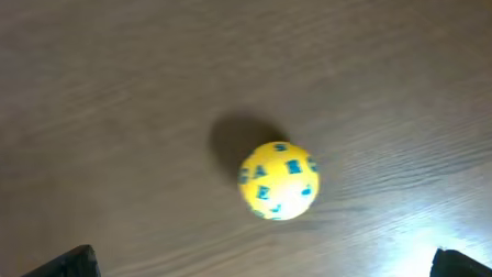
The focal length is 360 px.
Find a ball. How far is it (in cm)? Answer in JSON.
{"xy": [278, 175], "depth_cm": 27.4}
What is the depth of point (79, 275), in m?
0.09
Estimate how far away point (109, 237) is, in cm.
33.5
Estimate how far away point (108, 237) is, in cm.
33.5
